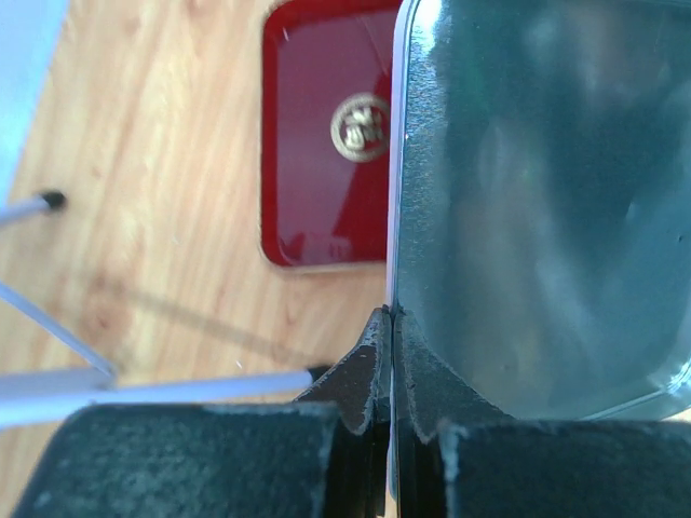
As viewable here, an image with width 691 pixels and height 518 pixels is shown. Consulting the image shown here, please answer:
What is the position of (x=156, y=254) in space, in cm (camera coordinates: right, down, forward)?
(-16.8, -0.4, 43.9)

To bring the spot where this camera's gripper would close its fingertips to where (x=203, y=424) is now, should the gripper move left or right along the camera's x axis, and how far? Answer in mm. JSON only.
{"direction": "left", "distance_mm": 26}

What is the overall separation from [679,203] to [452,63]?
129 millimetres

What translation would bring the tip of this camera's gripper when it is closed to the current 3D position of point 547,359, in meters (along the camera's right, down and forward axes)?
(0.069, 0.023, 0.039)

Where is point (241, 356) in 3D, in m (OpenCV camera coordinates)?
(-0.086, 0.081, 0.400)

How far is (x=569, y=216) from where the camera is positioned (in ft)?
0.534

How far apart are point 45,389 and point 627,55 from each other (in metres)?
0.315

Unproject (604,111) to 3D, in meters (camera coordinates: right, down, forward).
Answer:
(0.089, -0.051, 0.152)

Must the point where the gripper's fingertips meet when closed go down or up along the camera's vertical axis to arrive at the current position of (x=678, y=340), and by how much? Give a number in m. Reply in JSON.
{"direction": "down", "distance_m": 0.022}

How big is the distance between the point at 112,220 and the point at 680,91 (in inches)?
17.79

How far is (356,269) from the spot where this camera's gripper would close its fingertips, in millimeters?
230

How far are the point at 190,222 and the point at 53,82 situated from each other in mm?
226

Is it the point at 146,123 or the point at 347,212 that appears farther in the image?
the point at 146,123

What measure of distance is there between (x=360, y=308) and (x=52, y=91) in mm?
392

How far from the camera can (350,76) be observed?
0.402 meters

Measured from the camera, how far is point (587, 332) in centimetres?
19.1

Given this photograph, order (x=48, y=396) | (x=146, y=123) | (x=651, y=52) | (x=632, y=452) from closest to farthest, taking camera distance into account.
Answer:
(x=632, y=452)
(x=651, y=52)
(x=48, y=396)
(x=146, y=123)

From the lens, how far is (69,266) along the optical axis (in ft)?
1.530

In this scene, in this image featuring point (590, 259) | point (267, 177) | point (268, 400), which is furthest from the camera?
point (267, 177)

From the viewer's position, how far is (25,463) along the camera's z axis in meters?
0.451

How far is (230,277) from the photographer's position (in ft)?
1.353

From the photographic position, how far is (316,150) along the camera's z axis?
0.403 meters

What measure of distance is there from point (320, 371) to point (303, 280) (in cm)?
7.8

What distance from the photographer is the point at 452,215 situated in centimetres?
14.1

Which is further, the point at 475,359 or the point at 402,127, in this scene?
the point at 475,359

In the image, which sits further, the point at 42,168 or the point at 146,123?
the point at 42,168

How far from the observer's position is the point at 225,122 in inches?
17.15
